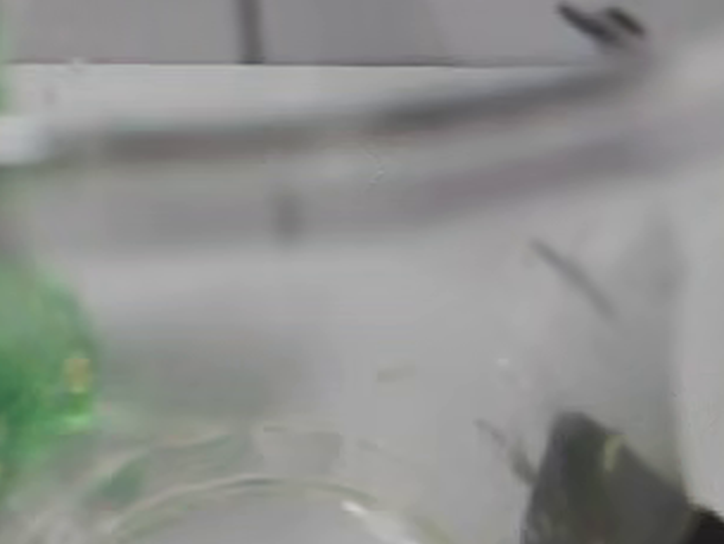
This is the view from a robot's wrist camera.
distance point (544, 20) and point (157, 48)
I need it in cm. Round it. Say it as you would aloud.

Eleven centimetres.

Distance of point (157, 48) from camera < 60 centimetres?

Yes.

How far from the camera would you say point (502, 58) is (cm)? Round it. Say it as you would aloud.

Thirty-five centimetres.

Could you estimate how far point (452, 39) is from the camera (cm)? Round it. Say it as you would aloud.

Thirty-five centimetres.

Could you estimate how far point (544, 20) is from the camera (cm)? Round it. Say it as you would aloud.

Thirty-five centimetres.

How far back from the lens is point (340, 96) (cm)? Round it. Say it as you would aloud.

Thirty-three centimetres.

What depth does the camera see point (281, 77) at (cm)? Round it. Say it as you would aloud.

Thirty-four centimetres.

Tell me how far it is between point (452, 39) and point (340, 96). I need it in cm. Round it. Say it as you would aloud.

Four centimetres.

